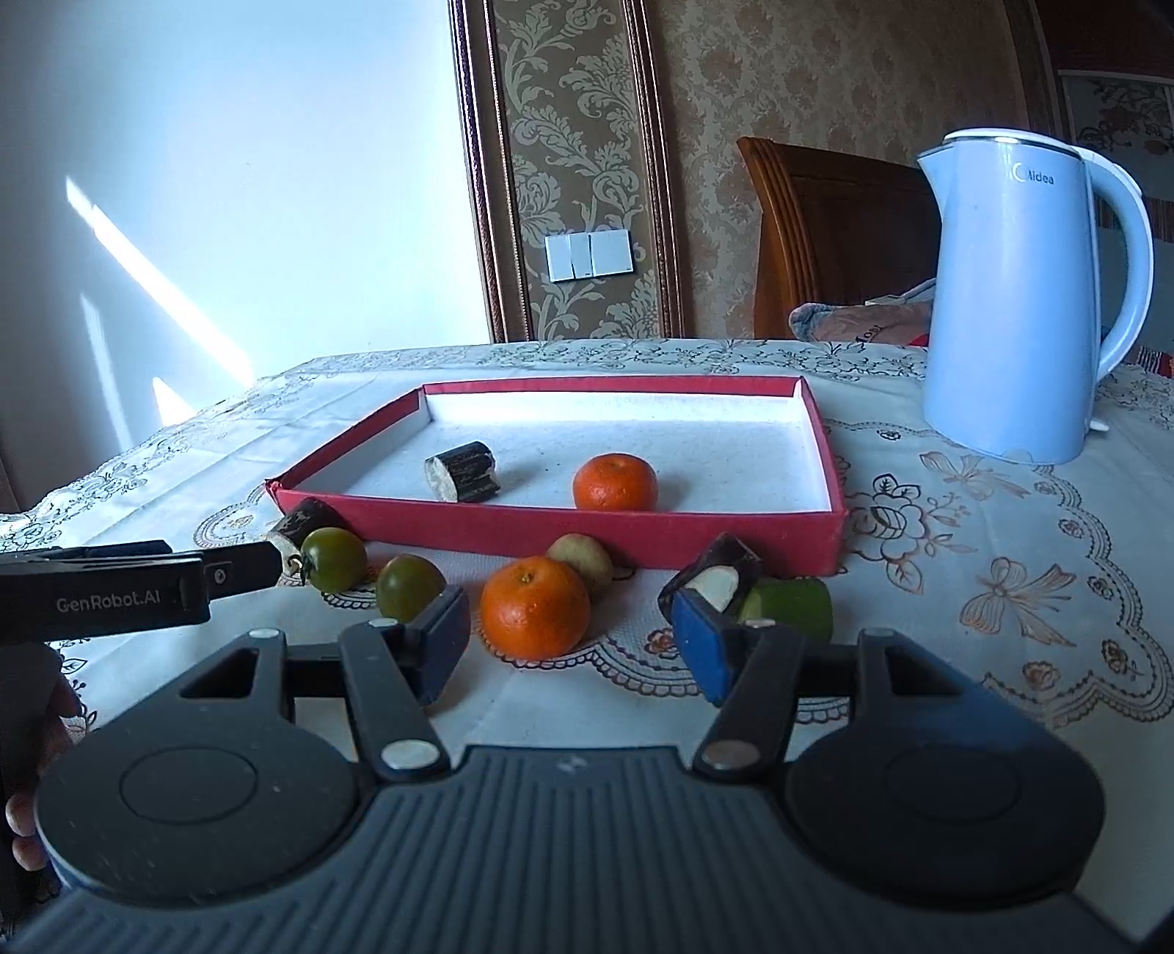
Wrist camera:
Suppose a toss meant for the pale blue kettle hit the orange @ column 536, row 607 instead. Did it go wide to the right or left of the target, as seen by the camera? left
Suppose a robot labels objects in order along a horizontal pass, and the pale blue kettle gets an earlier label than the orange @ column 536, row 607. Did it start at the right or left? right
Would the horizontal pixel coordinate of the centre be larger than that of the white floral cloth @ column 1033, row 577? no
Scanning this photo from top to bottom, which do you reach first, the pale blue kettle or the orange @ column 536, row 607? the pale blue kettle
